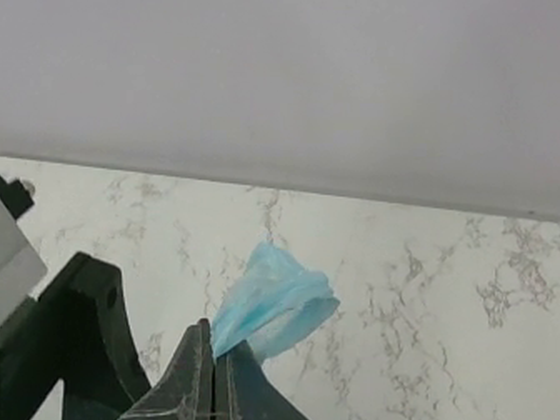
distance camera to the plastic bag at column 280, row 300 - 5.6 in
the plastic bag at column 280, row 300 lateral displacement - 0.6 in right
